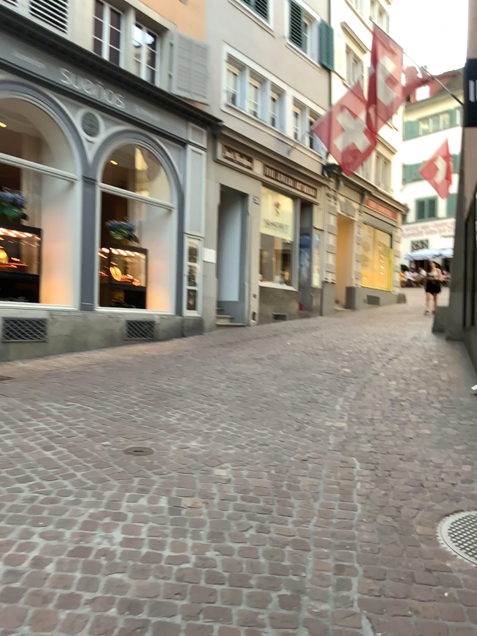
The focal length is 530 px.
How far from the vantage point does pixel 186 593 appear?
6.55 feet

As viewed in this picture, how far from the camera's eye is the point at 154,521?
2500mm

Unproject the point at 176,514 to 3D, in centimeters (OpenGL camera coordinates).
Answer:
(-30, -100, -259)

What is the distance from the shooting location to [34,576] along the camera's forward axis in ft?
6.61

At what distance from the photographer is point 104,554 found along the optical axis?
2201mm

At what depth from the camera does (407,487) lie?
3076 millimetres

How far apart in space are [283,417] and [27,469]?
2155 mm

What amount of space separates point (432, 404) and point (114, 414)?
283cm

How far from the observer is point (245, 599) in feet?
6.57

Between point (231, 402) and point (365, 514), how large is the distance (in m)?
2.23

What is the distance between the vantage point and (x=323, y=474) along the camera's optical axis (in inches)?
128

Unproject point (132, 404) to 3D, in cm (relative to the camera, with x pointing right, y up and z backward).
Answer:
(-90, -80, -448)

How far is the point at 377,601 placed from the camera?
2.03 metres

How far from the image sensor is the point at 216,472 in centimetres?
316

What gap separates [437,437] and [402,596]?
2.07 meters

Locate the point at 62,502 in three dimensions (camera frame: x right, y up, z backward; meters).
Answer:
(-0.87, -0.95, -2.62)
